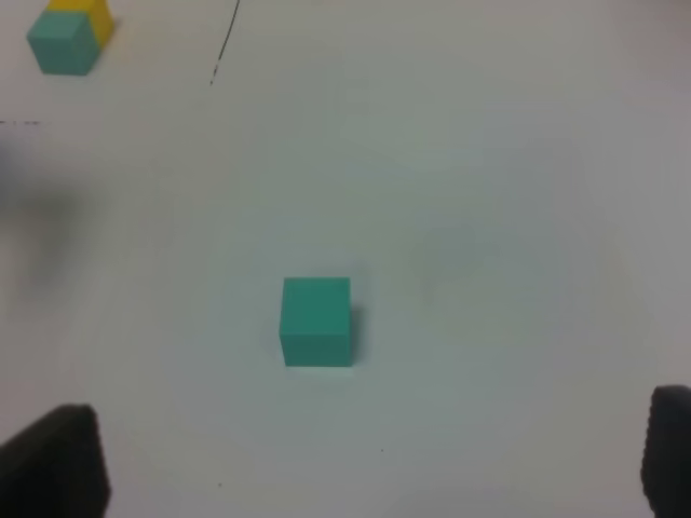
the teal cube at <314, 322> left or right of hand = left
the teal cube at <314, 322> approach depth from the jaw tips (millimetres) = 235
